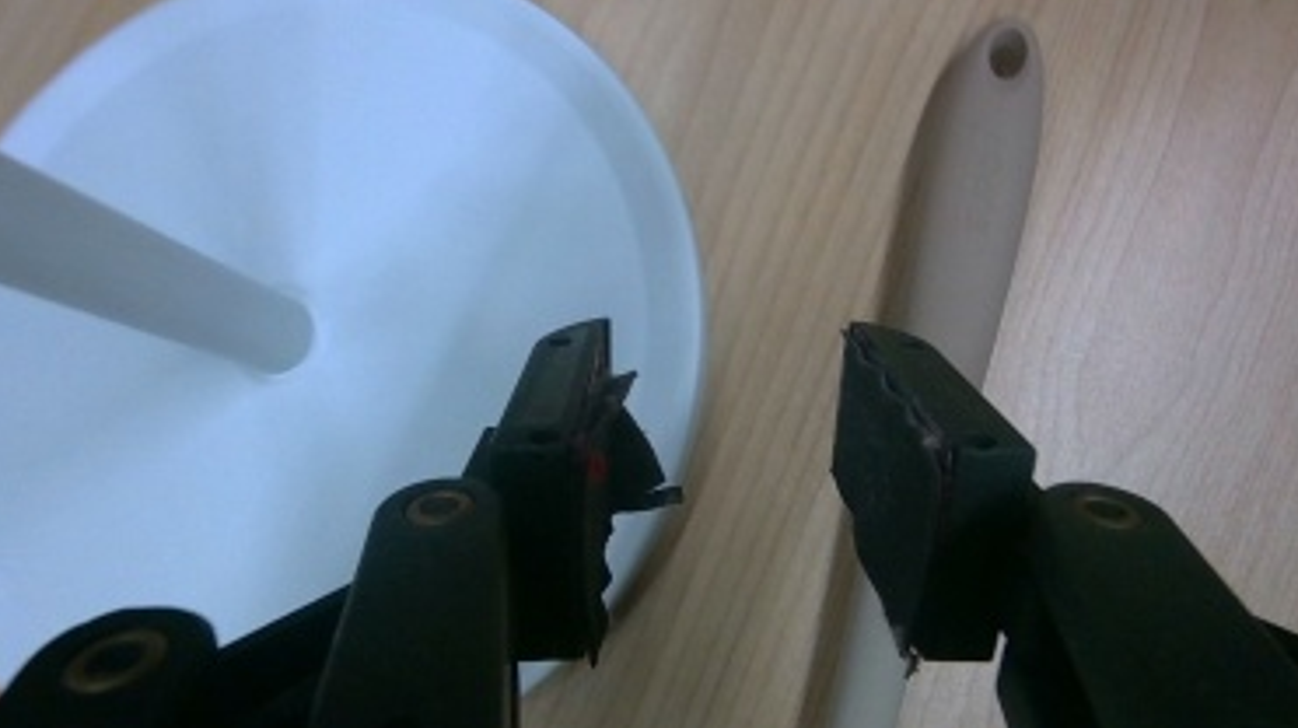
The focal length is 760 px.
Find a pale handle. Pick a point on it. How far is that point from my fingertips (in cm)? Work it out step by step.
Where the fingertips would meet: at (725, 374), depth ~ 11.2 cm
Pale handle: at (12, 229), depth ~ 11.3 cm
Forward = object depth - fingertip depth = 11.3 - 11.2 = 0.1 cm
Right of the fingertips ~ -10.7 cm
Down from the fingertips ~ -2.2 cm
Straight-line distance = sqrt(forward**2 + right**2 + down**2) = sqrt(0.1**2 + (-10.7)**2 + (-2.2)**2) = 10.9 cm
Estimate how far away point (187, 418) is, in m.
0.188
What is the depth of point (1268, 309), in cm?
16.9
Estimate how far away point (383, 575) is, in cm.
6.4
